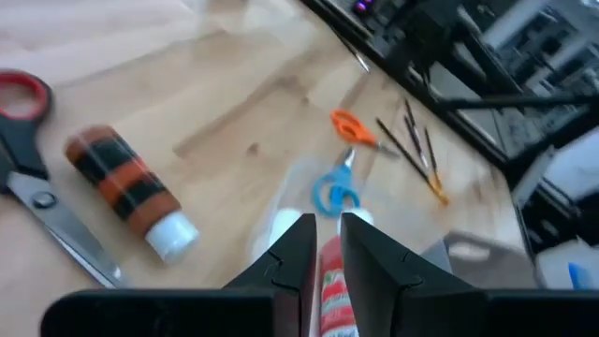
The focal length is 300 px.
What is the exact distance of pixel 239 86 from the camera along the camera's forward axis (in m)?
0.365

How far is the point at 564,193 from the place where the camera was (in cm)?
82.0

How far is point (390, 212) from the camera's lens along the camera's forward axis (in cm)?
37.4

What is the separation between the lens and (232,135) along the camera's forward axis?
0.309m

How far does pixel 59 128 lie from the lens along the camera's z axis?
8.53 inches

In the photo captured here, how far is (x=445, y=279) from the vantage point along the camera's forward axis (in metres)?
0.062

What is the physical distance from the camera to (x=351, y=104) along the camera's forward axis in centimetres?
49.9

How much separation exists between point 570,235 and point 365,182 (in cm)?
72.3

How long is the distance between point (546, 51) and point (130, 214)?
4.740 meters

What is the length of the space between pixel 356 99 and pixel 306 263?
481mm

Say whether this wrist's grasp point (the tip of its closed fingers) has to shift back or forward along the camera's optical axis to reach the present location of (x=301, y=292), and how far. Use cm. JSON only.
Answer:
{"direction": "back", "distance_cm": 5.2}

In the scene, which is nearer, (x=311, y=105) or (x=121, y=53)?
(x=121, y=53)

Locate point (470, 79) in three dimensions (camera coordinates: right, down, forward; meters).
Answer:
(0.612, -0.336, 1.094)

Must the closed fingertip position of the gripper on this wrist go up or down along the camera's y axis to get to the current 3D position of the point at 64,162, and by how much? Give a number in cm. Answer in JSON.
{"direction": "up", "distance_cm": 2.5}

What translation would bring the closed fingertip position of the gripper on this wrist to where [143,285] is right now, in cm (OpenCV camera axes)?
(-10.7, 5.1, 7.5)

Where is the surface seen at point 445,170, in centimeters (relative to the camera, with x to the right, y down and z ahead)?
(26.1, -0.1, 54.8)

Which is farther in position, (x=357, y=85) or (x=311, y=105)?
(x=357, y=85)

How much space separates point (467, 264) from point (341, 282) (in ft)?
0.730

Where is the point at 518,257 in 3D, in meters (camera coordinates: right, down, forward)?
(0.221, 0.088, 0.305)

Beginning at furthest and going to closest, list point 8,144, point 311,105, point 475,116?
point 475,116, point 311,105, point 8,144

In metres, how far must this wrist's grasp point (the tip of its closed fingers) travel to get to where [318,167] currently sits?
0.243

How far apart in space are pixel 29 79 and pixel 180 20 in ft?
0.703

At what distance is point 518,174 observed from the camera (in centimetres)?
71.4

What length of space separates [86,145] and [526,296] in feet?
0.734

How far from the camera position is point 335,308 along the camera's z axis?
162 millimetres

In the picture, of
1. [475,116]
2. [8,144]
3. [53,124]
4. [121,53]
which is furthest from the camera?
[475,116]

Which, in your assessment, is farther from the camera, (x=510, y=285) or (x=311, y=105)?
(x=311, y=105)
